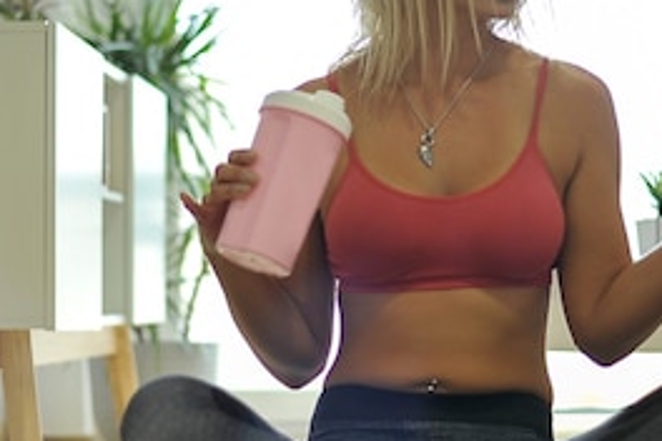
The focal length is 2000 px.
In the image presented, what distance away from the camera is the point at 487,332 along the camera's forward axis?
2.09m

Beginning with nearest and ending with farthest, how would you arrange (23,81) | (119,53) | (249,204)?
(249,204) < (23,81) < (119,53)

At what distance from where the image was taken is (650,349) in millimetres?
3641

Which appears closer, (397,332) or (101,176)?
(397,332)

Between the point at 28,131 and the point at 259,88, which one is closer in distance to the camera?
the point at 28,131

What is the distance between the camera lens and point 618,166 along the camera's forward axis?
2.21m

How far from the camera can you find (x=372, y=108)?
7.31 feet

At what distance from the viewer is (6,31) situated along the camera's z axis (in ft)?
10.5

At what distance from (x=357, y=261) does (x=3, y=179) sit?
1208mm

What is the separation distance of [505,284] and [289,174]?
0.41 meters

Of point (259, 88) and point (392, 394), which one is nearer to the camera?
point (392, 394)

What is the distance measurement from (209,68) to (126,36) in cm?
59

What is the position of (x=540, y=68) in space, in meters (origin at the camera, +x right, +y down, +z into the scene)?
(0.24, -0.17, 2.25)

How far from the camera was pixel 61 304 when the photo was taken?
3.27 metres

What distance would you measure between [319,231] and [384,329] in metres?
0.16

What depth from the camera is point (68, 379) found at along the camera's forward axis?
4.76 meters

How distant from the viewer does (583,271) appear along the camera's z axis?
7.06ft

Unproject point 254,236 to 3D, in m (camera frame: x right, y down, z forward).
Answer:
(-0.07, 0.01, 1.78)

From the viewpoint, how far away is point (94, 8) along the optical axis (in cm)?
500

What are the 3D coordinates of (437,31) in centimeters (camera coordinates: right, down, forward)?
(12, -21, 222)

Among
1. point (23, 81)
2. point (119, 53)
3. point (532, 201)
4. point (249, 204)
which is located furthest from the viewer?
point (119, 53)

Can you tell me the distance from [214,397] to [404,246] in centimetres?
27

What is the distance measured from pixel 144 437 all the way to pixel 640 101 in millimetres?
3697
